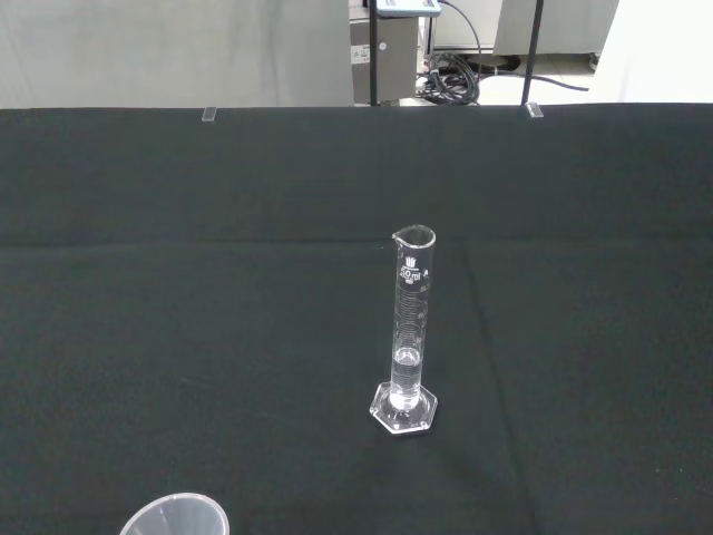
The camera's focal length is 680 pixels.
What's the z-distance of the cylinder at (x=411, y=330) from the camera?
541 millimetres
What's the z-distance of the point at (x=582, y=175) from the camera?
923 millimetres
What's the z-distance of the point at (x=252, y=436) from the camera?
596 millimetres
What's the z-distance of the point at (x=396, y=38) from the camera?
2272 millimetres
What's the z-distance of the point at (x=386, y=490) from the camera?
557 millimetres
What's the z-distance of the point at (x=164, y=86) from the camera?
2054 millimetres
